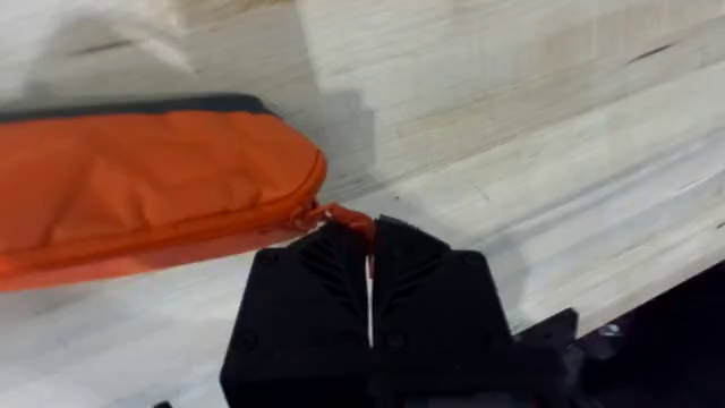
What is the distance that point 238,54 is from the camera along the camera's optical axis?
22.9 cm

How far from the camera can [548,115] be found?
1.110 ft

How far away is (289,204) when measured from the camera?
0.665 ft

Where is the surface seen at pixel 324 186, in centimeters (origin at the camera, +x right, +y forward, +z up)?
(-3.0, 28.7, 0.8)

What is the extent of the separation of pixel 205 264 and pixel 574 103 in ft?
1.030

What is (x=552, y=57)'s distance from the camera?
0.314 meters

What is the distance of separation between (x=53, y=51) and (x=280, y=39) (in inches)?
4.28

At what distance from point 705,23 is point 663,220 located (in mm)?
219

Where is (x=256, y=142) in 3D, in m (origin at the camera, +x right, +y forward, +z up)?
(-0.057, 0.214, 0.029)

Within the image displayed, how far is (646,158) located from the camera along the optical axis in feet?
1.359

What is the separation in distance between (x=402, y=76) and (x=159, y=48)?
14.4 centimetres

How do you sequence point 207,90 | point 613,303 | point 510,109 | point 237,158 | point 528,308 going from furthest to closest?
point 613,303
point 528,308
point 510,109
point 207,90
point 237,158

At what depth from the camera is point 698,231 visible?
52.3 centimetres

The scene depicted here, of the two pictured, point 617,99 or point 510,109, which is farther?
point 617,99

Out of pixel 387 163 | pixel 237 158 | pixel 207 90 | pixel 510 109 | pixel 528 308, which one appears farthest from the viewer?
pixel 528 308

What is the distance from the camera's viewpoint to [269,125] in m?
0.221

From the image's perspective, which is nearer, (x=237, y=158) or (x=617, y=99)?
(x=237, y=158)

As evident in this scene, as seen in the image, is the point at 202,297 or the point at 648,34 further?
the point at 648,34

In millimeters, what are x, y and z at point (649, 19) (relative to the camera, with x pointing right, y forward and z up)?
(229, 336, 145)

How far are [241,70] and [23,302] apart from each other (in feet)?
0.611

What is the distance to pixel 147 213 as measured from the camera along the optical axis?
169mm

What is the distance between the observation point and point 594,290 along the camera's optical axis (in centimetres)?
48.8

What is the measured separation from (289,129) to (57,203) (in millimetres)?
109
